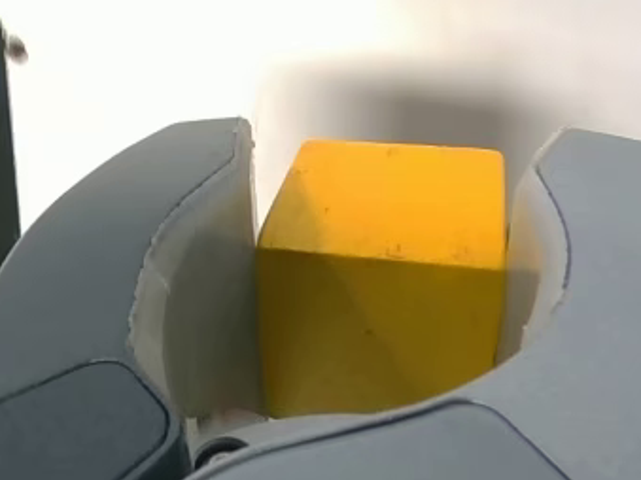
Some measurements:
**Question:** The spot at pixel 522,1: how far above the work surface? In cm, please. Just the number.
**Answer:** 0.0

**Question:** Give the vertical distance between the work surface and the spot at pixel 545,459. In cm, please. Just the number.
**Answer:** 17.7

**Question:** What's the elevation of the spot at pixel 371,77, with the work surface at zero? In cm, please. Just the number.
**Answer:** 0.0

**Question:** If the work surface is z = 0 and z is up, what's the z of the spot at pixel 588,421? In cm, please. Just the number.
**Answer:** 17.3

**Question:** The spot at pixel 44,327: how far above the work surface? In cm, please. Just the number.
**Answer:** 16.7

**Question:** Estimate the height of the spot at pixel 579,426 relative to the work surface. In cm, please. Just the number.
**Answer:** 17.4

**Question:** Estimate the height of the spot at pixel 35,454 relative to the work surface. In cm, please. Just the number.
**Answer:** 18.2

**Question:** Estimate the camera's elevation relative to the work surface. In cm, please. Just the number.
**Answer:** 22.2

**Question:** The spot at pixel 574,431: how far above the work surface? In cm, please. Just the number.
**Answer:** 17.4

